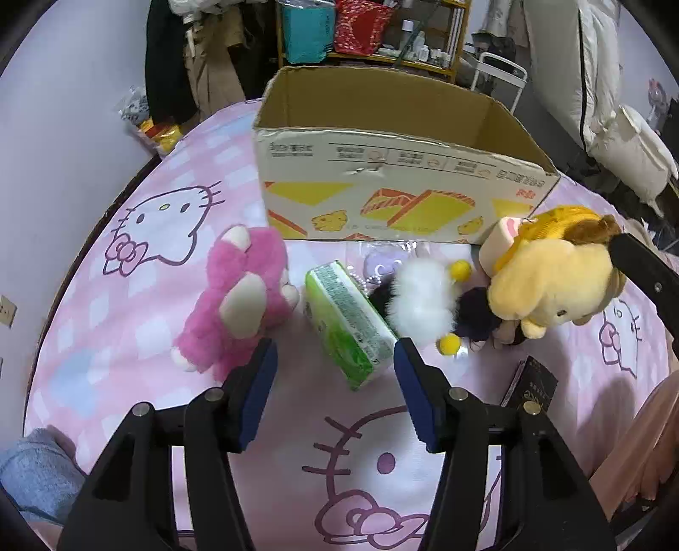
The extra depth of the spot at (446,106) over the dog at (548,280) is 14.2cm.
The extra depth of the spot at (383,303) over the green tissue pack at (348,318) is 2.4cm.
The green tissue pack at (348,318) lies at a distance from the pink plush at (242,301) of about 6.5cm.
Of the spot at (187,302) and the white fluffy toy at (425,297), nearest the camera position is the white fluffy toy at (425,297).
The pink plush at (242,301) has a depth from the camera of 15.3cm.
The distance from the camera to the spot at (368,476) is 13.5cm.
